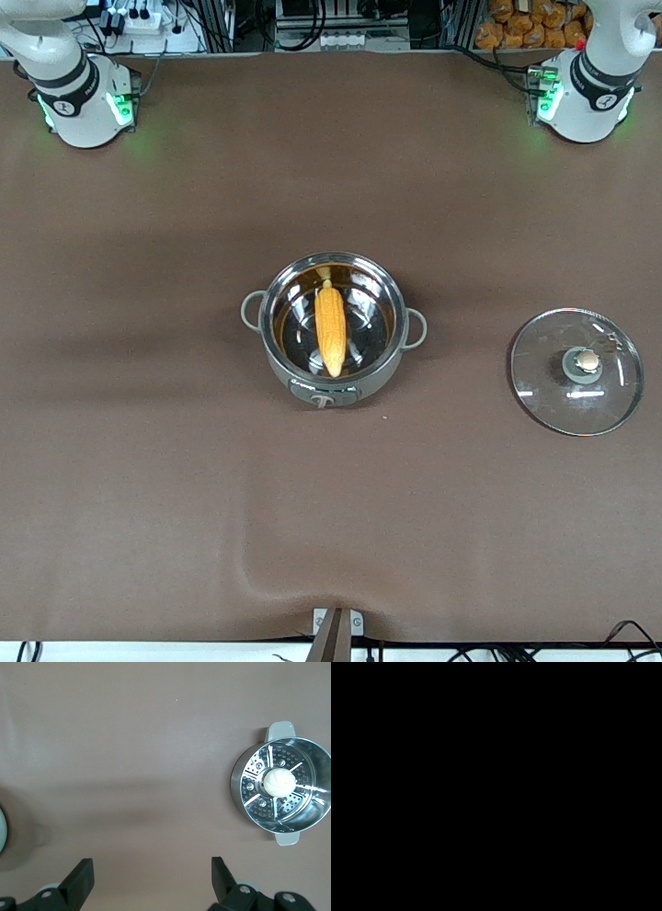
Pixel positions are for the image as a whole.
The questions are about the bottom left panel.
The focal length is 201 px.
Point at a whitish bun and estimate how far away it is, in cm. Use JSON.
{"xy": [279, 782], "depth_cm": 51.4}
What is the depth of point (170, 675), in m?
0.52
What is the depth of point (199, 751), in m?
0.54
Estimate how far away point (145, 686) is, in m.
0.52
